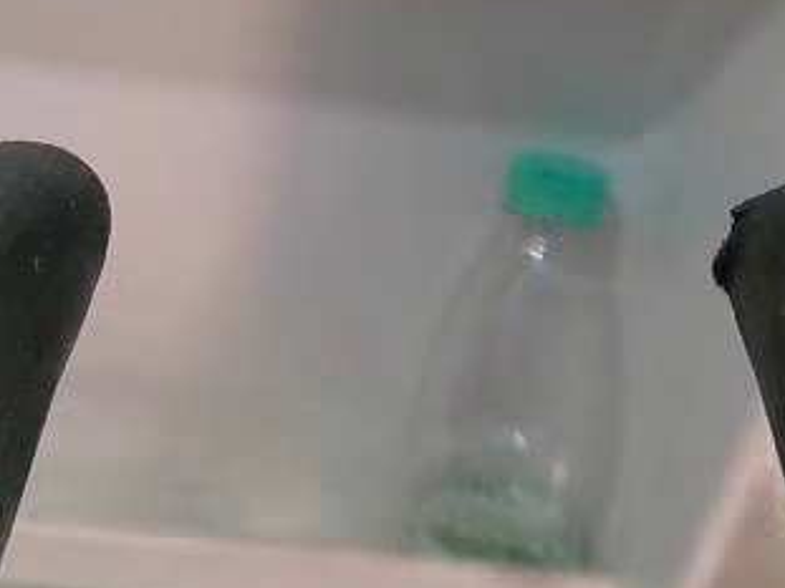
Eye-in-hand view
To grasp the green cap, the gripper must open about 1.9 centimeters.
The longest measurement of the green cap is around 2.9 centimeters.
